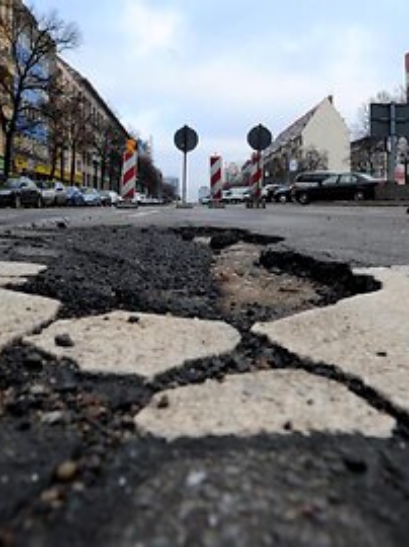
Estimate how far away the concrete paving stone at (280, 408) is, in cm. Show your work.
Endpoints: (133, 420), (396, 419)
Physical size ~ 37.6 cm
Size in the image = sqrt((396 - 133)**2 + (420 - 419)**2) = 263 px
Focal length ~ 550 px
Distance from the camera = focal length * physical size / size in the image = 550 * 37.6 / 263 = 78.6 cm
